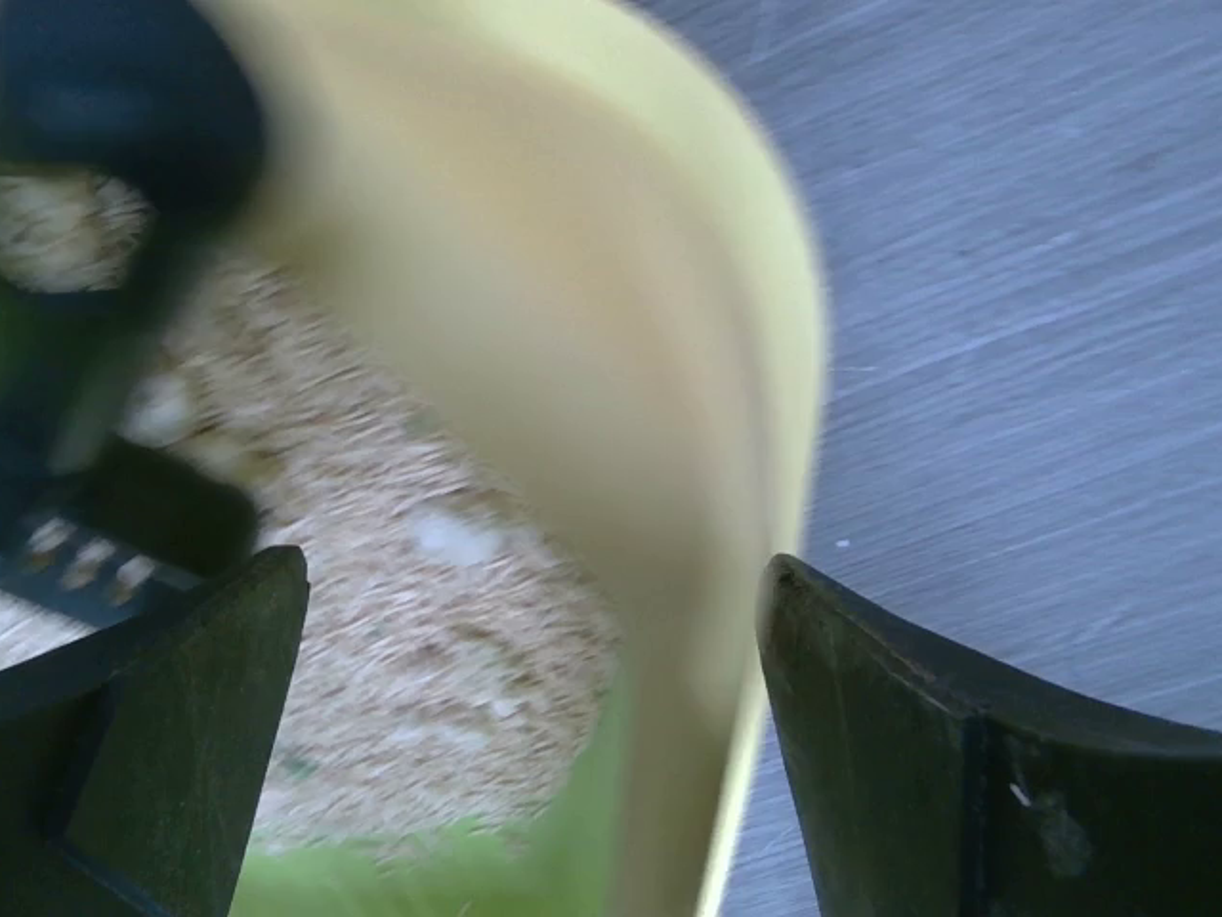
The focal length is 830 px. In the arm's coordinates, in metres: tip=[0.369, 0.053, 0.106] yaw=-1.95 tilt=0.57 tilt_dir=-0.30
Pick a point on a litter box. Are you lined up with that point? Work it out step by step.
Litter box: at (531, 205)
Going straight down, the gripper lands at: (546, 445)
Offset right in the picture: about -0.004 m
Offset up in the picture: about 0.063 m
Picture right, in the arm's axes = (cos(yaw), sin(yaw)) = (cos(-1.95), sin(-1.95)) = (-0.370, -0.929)
Picture up, in the arm's axes = (-sin(yaw), cos(yaw)) = (0.929, -0.370)
Move = offset right * picture right + offset up * picture up = -0.004 * (-0.370, -0.929) + 0.063 * (0.929, -0.370) = (0.060, -0.020) m
Goal = tip + move = (0.369, 0.053) + (0.060, -0.020) = (0.429, 0.033) m
Length of the move = sqrt(0.060^2 + (-0.020)^2) = 0.063 m
Lined up (within 0.02 m)? 0.063 >= 0.02, so no
